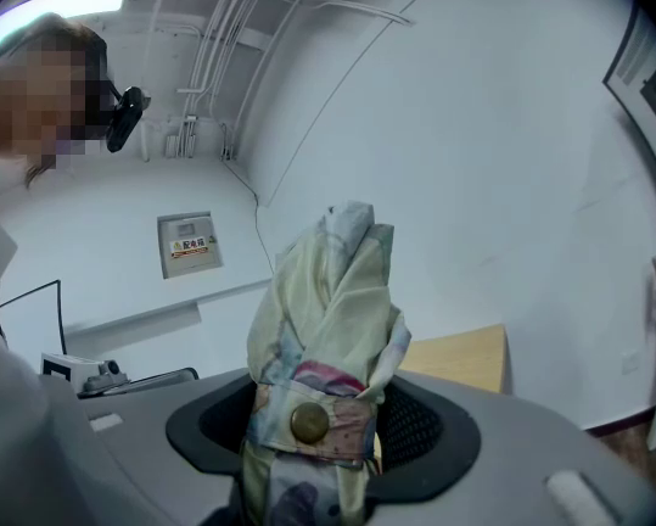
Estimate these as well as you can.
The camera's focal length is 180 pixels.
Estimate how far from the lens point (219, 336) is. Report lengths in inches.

44.6 inches.

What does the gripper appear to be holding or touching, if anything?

Possibly a folded umbrella

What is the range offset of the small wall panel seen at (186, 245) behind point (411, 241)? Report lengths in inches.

19.3 inches.

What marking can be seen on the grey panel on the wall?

It has a label with a yellow warning symbol and dark printed characters.

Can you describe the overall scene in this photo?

A folded, patterned fabric item that looks like a closed umbrella stands upright in a dark opening in a grey surface. Behind it are plain white walls with a grey panel, and pipes run along the ceiling. A person wearing something dark on their head leans in at the upper left, their face pixelated.

